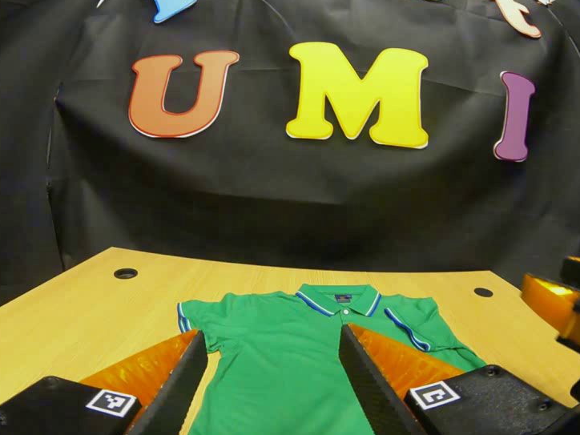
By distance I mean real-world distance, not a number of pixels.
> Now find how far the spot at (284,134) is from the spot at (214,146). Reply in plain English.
Roughly 16.7 centimetres in a straight line.
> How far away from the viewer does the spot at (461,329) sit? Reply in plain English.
Maybe 30.9 centimetres.
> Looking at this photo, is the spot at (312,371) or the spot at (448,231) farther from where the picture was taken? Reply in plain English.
That's the spot at (448,231).
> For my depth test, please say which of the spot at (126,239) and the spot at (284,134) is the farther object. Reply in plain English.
The spot at (126,239), by depth.
